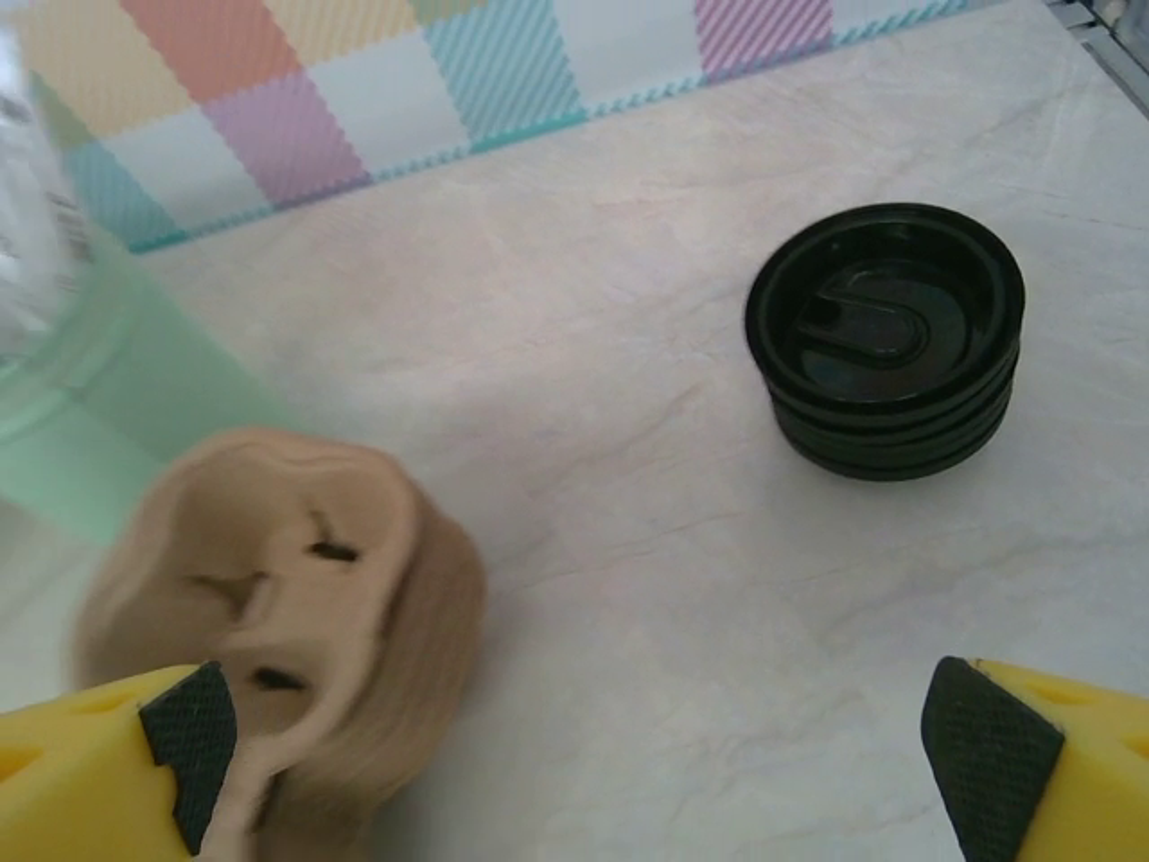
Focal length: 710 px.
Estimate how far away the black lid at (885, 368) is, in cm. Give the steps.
Physical size: about 10.1 cm
Opposite edges: (885, 205), (885, 478)
Apparent size = 478 - 205 = 273 px
Depth = focal length * physical size / apparent size = 710 * 10.1 / 273 = 26.3 cm
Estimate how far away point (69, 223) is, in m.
0.236
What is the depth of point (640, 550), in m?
0.298
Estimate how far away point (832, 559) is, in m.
0.272
